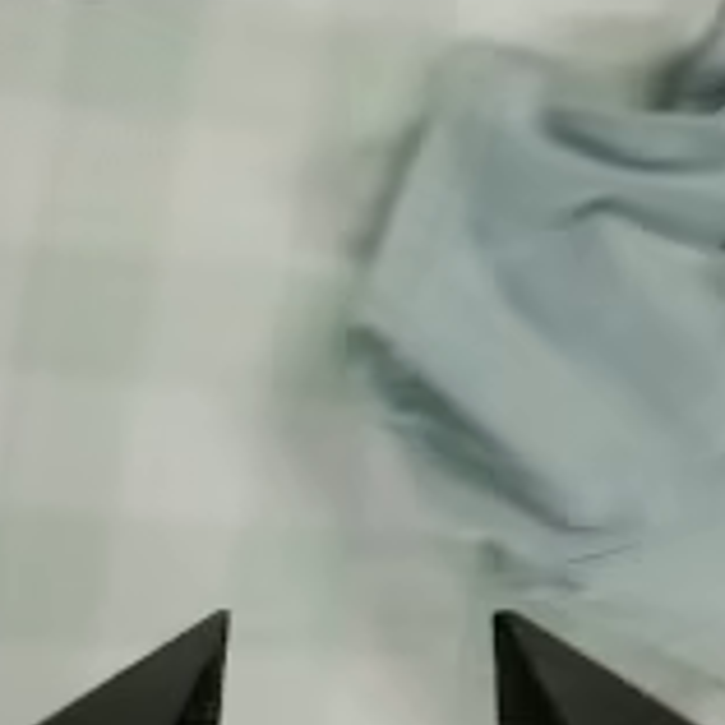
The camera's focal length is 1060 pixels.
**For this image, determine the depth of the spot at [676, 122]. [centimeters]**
35.9 cm

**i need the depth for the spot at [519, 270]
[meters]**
0.355 m

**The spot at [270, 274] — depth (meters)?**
0.352 m

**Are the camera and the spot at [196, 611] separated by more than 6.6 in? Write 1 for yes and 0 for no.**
1

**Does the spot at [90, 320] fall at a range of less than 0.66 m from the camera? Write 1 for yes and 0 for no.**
1

